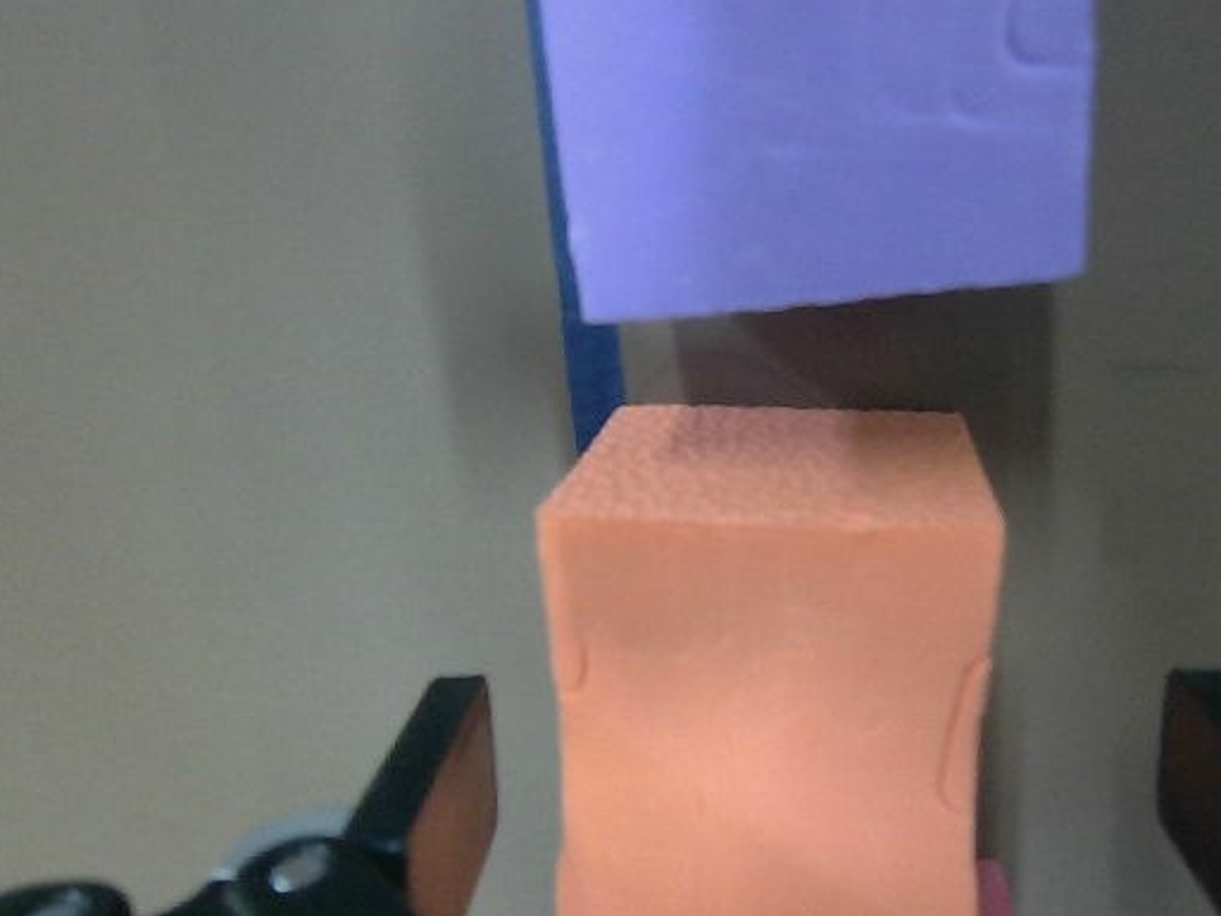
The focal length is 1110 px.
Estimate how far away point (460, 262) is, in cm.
19.3
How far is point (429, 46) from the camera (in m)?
0.184
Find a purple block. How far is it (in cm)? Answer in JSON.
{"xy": [817, 63], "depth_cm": 10.5}
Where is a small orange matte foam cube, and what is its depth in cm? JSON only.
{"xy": [777, 579], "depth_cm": 13.1}
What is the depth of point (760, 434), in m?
0.166
